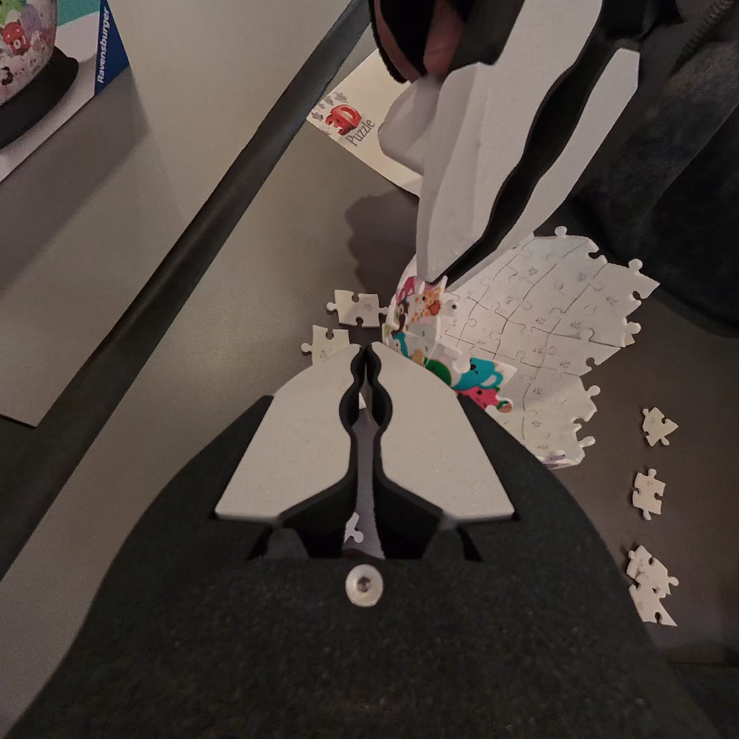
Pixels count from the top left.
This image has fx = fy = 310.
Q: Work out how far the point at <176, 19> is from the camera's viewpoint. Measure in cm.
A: 22.8 centimeters.
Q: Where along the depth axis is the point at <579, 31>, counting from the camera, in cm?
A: 8.3 centimeters.
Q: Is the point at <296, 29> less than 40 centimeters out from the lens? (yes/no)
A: Yes.
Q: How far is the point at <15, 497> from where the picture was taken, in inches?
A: 5.5 inches.
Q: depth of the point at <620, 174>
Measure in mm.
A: 248 millimeters.
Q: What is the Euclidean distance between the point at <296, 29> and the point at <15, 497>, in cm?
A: 37.6 centimeters.
